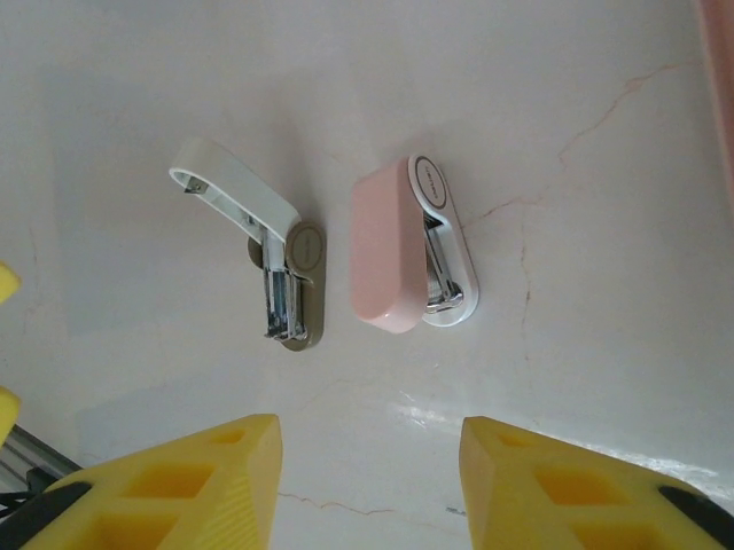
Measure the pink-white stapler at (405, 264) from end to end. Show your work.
Real size ≈ 5.6 cm
Edges: (377, 172), (423, 319)
Size in pixels = sqrt((423 - 377)^2 + (319 - 172)^2) = 154 px
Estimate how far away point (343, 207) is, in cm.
21.0
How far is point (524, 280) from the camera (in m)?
0.17
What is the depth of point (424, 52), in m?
0.18
